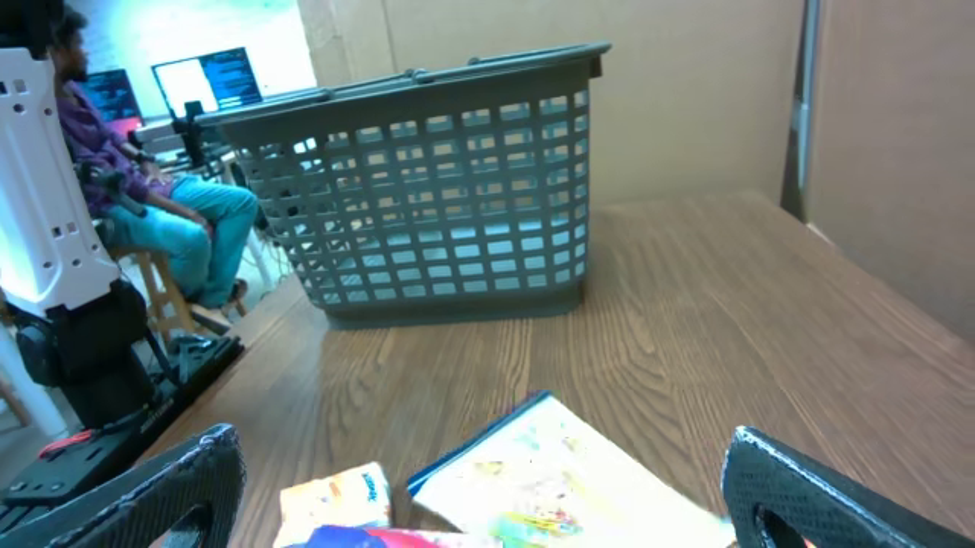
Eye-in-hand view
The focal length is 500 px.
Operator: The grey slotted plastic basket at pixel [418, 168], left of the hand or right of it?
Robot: Left
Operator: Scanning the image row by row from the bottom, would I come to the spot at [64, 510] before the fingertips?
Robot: Yes
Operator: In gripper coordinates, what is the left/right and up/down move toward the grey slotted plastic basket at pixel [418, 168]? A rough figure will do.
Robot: 7 cm left, then 4 cm down
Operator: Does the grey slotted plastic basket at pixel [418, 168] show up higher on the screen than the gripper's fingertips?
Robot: Yes
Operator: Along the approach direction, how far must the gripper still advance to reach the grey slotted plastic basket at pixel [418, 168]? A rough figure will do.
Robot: 42 cm
